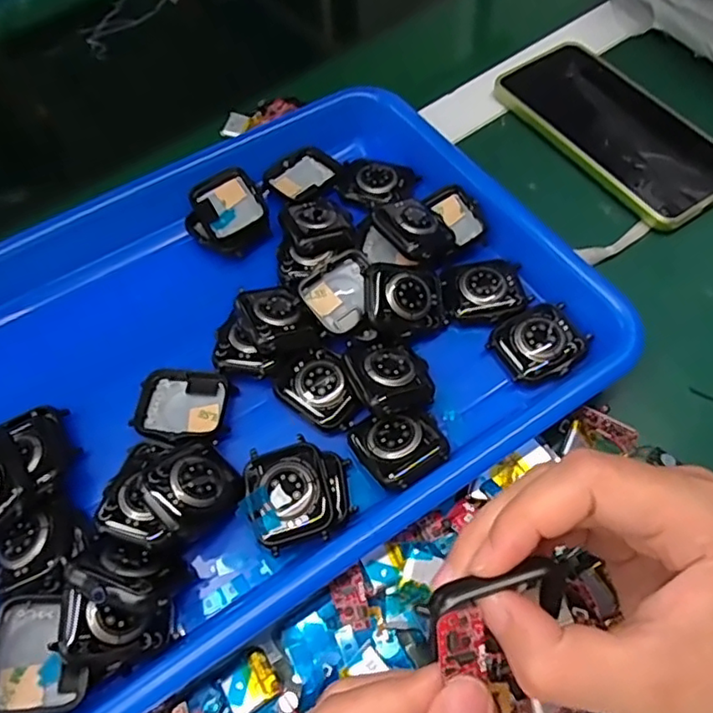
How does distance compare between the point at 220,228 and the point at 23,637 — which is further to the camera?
the point at 220,228

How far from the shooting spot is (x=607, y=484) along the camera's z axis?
16.3 cm

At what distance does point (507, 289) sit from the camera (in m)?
0.32

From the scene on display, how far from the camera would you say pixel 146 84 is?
1.22 metres

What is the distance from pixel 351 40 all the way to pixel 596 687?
2001mm

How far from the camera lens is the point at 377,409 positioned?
27.3 centimetres

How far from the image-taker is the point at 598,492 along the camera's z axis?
0.535 ft

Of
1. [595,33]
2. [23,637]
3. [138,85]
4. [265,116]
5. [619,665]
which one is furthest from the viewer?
[138,85]

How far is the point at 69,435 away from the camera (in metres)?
0.28

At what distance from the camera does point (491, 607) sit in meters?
0.17

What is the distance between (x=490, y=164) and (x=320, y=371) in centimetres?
19.7

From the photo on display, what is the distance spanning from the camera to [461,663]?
0.17 m

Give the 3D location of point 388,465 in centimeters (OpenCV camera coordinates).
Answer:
(1.4, 4.8, 26.4)

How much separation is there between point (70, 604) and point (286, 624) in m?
0.09

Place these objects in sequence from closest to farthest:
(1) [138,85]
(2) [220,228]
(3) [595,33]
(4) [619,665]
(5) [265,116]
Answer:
1. (4) [619,665]
2. (2) [220,228]
3. (5) [265,116]
4. (3) [595,33]
5. (1) [138,85]

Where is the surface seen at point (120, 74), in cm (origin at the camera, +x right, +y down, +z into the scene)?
(-46.0, -55.0, 116.8)

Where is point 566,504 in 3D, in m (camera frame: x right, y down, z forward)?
(0.058, 0.040, 0.164)

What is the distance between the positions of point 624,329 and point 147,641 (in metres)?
0.25

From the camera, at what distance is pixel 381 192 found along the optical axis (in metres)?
0.35

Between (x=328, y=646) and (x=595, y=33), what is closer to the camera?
(x=328, y=646)

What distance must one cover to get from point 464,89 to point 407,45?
1636 millimetres

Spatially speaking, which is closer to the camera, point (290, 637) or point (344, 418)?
point (290, 637)

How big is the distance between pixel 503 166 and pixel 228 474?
0.26 metres
